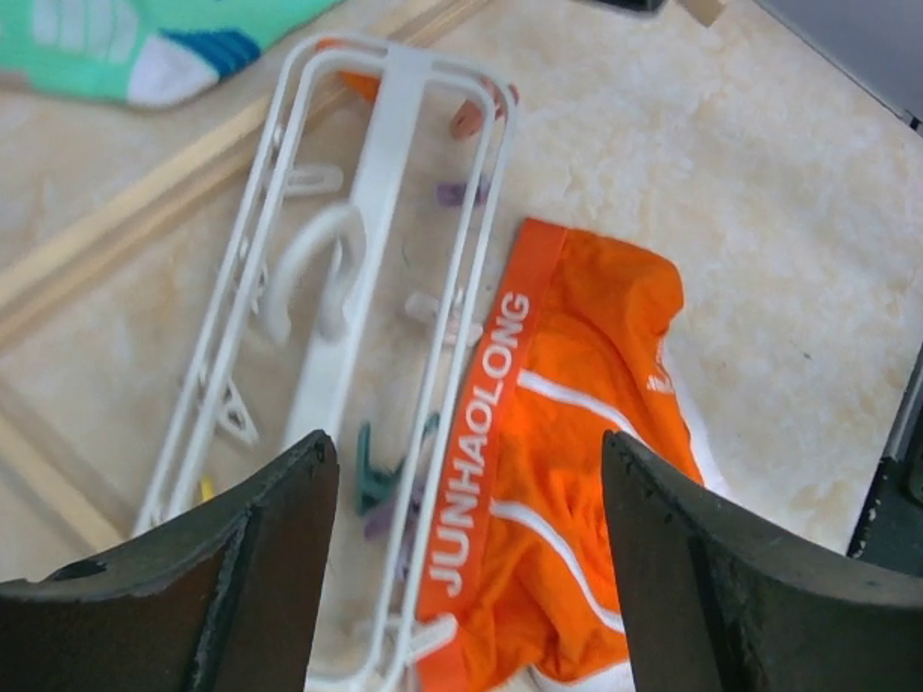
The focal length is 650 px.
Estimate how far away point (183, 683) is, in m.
0.07
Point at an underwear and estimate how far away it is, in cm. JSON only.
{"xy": [567, 373], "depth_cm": 41.0}
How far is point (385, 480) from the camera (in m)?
0.37
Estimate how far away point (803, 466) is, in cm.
45.6
